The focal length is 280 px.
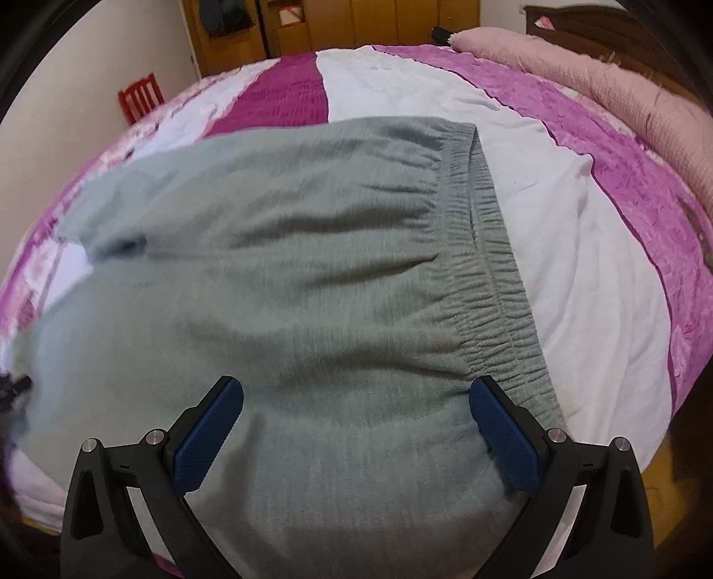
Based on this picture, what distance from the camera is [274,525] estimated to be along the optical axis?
0.252ft

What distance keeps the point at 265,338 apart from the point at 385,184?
126mm

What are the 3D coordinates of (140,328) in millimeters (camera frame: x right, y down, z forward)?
(-130, 18, 125)

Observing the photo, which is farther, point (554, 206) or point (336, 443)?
point (554, 206)

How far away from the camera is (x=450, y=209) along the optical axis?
0.158m

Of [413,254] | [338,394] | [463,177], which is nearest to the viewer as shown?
[338,394]

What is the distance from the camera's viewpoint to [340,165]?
0.192m

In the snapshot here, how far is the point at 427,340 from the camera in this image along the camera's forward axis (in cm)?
11.4

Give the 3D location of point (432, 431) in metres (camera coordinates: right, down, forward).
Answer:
(0.030, 0.053, 0.097)

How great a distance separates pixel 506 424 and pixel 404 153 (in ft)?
0.667

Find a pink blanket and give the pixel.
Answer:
[601, 80]

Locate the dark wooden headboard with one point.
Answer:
[575, 22]

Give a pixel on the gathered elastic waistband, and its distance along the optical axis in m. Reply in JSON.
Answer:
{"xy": [490, 249], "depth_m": 0.140}

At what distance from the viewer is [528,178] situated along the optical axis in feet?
0.585

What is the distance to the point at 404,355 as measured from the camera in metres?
0.112

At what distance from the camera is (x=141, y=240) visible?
0.498 feet

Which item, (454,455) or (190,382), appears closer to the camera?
(454,455)

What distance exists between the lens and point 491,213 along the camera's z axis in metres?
0.153

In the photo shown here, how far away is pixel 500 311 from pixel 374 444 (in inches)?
3.26

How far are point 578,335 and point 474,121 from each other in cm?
26.1
